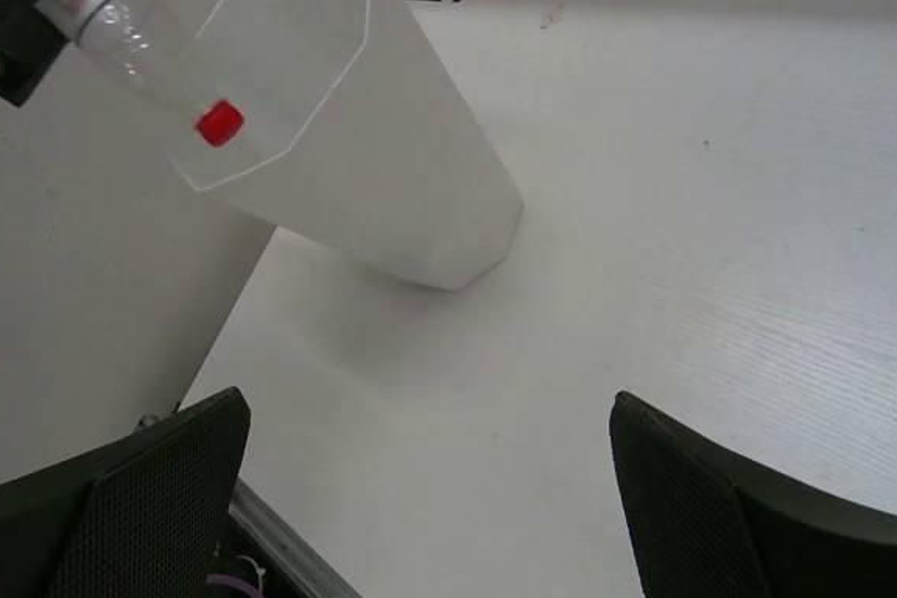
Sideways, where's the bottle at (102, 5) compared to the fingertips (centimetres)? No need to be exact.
Left by 21 cm
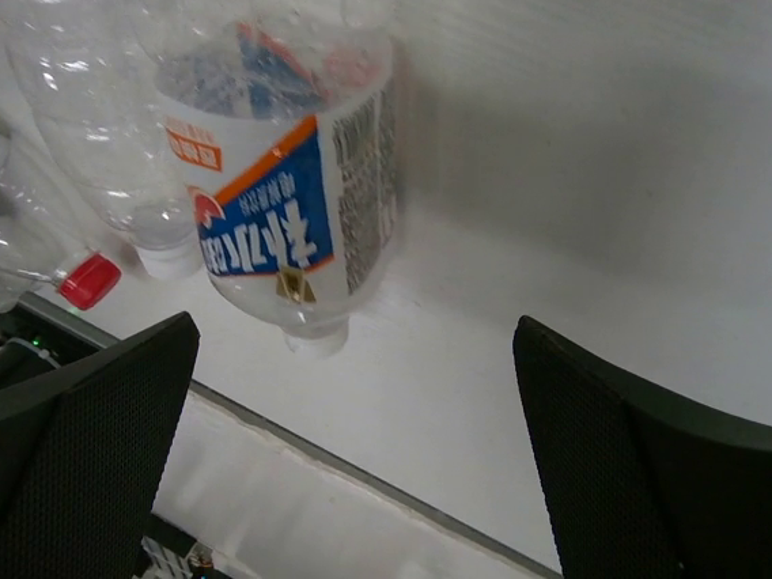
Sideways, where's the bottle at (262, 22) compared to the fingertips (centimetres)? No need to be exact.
Left by 4 cm
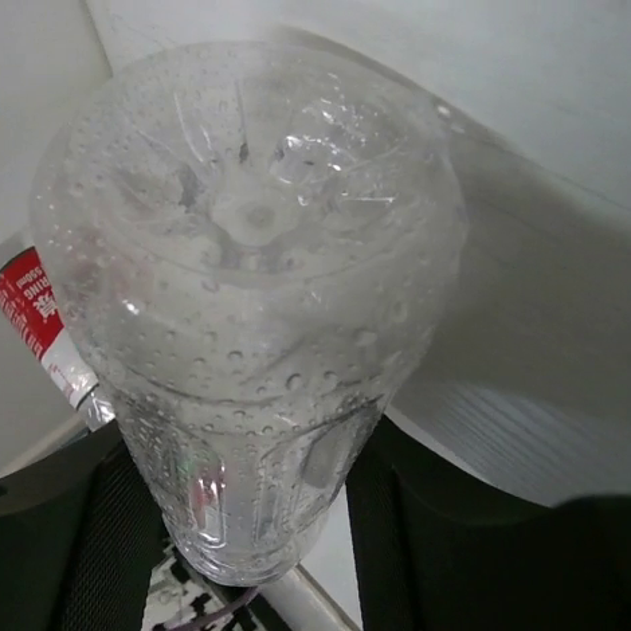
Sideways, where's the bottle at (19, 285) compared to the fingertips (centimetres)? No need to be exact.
Left by 15 cm
